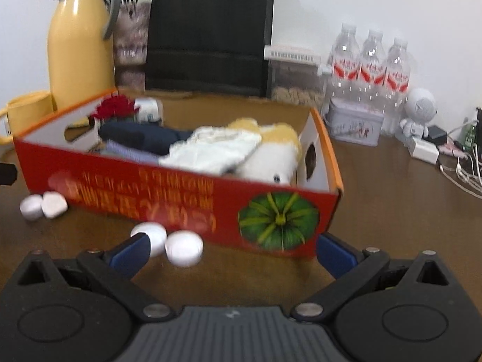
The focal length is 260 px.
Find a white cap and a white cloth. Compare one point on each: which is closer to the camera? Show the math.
White cap: pixel (183, 245), depth ≈ 19.6 cm
White cloth: pixel (212, 150), depth ≈ 24.4 cm
Compare the depths: 19.6 < 24.4
Closer to the camera: white cap
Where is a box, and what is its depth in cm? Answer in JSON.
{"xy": [230, 211], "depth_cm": 18.9}
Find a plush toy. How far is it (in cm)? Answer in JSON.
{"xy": [274, 160], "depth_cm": 25.8}
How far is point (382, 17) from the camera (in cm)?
44.1
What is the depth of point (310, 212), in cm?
17.6
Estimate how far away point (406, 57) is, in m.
0.438
